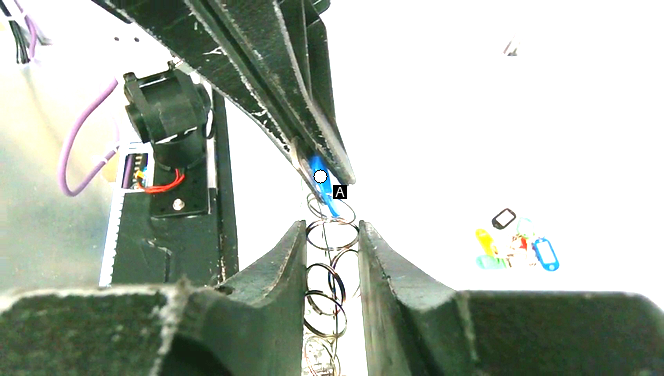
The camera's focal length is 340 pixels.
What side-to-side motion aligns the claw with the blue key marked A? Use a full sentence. The lateral move that lines the hand up with the blue key marked A is 0.2 inches to the left.
